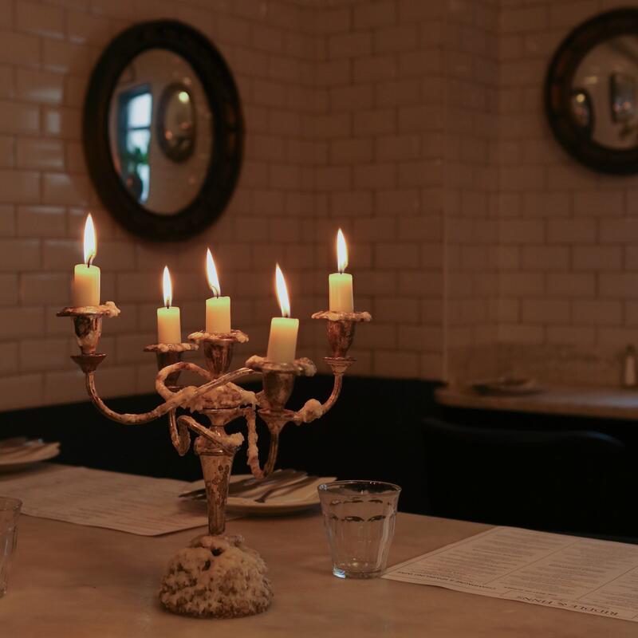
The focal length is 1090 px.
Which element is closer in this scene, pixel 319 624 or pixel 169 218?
pixel 319 624

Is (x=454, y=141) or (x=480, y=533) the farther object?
(x=454, y=141)

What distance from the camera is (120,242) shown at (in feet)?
10.6

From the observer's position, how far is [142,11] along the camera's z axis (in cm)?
328

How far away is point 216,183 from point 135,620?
7.97 feet

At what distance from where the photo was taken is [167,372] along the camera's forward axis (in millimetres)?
1266

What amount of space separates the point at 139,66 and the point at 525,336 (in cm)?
171

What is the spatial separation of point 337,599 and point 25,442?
3.73 feet

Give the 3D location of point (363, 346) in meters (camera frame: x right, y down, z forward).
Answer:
(0.16, 0.10, 3.85)

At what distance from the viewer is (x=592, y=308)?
3.85 meters

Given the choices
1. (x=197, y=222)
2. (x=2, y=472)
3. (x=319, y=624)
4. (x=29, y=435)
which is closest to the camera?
(x=319, y=624)

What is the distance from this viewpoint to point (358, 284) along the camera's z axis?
387cm

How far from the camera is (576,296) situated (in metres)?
3.88

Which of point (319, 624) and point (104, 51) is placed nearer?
point (319, 624)

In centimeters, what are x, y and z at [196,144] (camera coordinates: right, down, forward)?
(-39, -55, 346)

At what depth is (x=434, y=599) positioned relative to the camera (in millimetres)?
1290

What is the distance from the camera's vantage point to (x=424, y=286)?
3.72m

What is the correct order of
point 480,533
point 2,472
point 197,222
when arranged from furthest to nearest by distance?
1. point 197,222
2. point 2,472
3. point 480,533

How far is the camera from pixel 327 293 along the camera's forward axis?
3.88 metres

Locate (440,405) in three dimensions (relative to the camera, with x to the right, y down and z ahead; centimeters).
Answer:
(41, 29, 365)

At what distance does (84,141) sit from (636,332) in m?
1.98

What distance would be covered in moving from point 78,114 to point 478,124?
149 centimetres

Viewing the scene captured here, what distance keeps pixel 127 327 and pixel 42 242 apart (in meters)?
0.40
